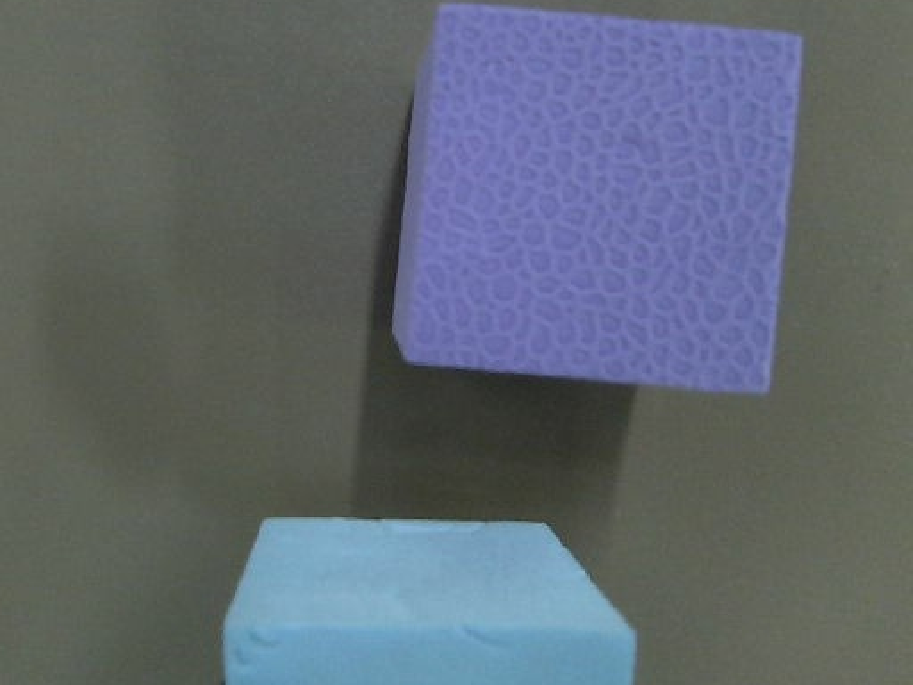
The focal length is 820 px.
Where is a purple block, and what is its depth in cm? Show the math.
Location: (601, 193)
Edges: (580, 378), (613, 17)
Apparent span = √((613 − 580)² + (378 − 17)²) = 363 px
Actual span ≈ 5.9 cm
Depth = focal length × actual span / apparent span = 820 × 5.9 / 363 = 13.3 cm
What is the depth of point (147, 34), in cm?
19.6
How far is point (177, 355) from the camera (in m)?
0.199
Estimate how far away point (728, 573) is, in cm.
19.9
